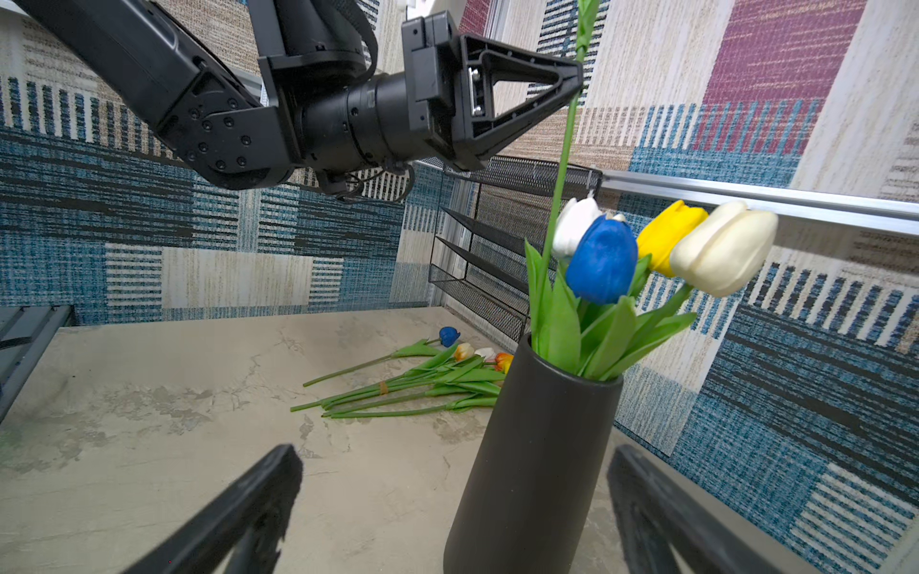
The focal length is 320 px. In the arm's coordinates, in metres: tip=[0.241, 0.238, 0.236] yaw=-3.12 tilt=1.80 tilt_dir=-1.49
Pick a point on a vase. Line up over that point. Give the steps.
Vase: pixel (537, 447)
Going straight down, the gripper lands: below the image
Offset right in the image ≈ 0.070 m
Offset up in the image ≈ 0.100 m
Image right, in the arm's axes = (cos(yaw), sin(yaw)) = (cos(-3.12), sin(-3.12)) = (-1.000, -0.022)
Image up, in the arm's axes = (-sin(yaw), cos(yaw)) = (0.022, -1.000)
Move = offset right * image right + offset up * image up = 0.070 * (-1.000, -0.022) + 0.100 * (0.022, -1.000) = (-0.068, -0.102) m
Target = tip + move = (0.241, 0.238) + (-0.068, -0.102) = (0.173, 0.136) m
Distance to move = sqrt((-0.068)^2 + (-0.102)^2) = 0.123 m
Lined up to begin with (within 0.02 m)? 0.123 >= 0.02, so no
